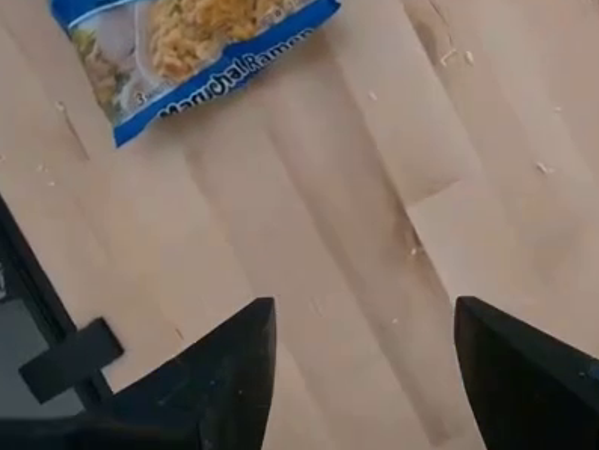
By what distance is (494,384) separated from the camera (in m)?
0.085

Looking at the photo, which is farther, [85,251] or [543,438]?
[85,251]

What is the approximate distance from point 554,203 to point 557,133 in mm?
36

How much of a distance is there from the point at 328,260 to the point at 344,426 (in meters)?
0.093

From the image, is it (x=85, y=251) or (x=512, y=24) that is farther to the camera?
(x=85, y=251)

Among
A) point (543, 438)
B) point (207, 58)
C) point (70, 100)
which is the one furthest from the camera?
point (70, 100)

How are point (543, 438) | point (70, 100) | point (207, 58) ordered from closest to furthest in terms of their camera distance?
point (543, 438) < point (207, 58) < point (70, 100)

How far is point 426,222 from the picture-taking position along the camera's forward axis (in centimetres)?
25.5

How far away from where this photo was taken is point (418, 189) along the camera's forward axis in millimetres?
254

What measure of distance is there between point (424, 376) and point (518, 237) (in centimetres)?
8.9

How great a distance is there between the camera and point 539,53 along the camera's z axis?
24.2cm

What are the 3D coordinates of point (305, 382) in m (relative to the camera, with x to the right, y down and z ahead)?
(0.004, 0.087, 0.269)

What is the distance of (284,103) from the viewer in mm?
258

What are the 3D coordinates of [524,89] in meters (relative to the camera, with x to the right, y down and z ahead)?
(0.115, -0.069, 0.244)

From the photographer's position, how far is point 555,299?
0.250 m

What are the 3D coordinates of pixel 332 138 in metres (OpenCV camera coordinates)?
(0.018, -0.045, 0.257)

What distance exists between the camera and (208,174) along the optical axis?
265 mm

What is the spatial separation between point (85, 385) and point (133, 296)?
58 millimetres

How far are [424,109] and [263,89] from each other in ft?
0.278

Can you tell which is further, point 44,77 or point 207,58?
point 44,77

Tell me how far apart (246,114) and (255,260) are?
7.8cm

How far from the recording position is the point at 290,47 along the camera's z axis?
255mm

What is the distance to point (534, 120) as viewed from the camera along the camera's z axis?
24.5 centimetres
